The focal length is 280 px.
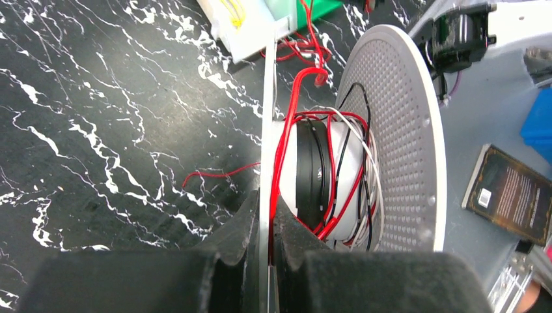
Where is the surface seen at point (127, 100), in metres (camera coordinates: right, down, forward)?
(-0.208, -0.085, 0.406)

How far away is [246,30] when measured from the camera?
1.491 feet

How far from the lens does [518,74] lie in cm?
63.1

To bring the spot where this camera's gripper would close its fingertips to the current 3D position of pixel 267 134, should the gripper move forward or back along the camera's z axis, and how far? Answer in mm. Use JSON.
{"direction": "back", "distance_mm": 42}

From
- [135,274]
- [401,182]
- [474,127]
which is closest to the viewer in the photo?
[135,274]

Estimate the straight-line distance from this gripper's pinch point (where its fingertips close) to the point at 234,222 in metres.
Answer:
0.055

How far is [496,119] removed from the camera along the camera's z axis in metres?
0.609

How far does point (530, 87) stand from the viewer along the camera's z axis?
2.106 feet

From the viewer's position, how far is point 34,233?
0.371m

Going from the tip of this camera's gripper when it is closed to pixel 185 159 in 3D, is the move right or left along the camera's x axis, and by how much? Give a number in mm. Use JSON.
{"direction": "left", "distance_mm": 127}

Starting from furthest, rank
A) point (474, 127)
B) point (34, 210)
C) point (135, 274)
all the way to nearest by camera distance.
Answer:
point (474, 127), point (34, 210), point (135, 274)

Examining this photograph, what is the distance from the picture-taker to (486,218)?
0.577 meters

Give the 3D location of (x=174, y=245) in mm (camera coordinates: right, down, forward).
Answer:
(-145, 129, 420)

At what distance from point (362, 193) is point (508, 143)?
0.669 m

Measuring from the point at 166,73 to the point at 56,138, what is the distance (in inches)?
6.84

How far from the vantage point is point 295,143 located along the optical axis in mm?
163

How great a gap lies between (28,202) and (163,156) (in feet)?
0.592

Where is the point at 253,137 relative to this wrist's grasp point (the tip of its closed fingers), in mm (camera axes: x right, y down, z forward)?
(-26, -53, 308)

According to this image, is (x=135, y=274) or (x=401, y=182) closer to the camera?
(x=135, y=274)

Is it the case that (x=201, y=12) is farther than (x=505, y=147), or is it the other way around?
(x=505, y=147)

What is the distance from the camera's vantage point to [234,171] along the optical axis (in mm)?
448

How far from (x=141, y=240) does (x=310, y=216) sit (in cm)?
33.7

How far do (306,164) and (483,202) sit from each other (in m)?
0.599

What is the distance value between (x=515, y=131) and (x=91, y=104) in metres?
0.837

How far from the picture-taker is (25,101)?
372 millimetres

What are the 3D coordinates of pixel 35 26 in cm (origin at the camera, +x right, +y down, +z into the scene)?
(-31.9, -18.0, 37.7)

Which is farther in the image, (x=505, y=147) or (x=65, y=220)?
(x=505, y=147)
